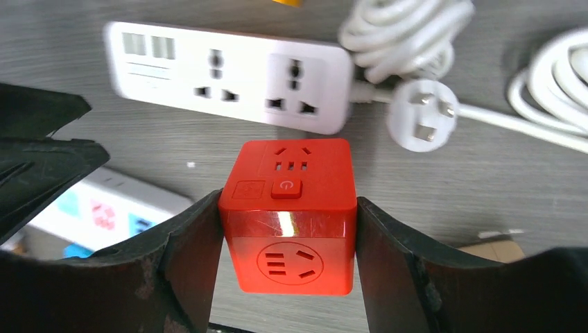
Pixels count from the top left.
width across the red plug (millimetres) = 55
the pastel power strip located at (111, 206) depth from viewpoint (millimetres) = 256
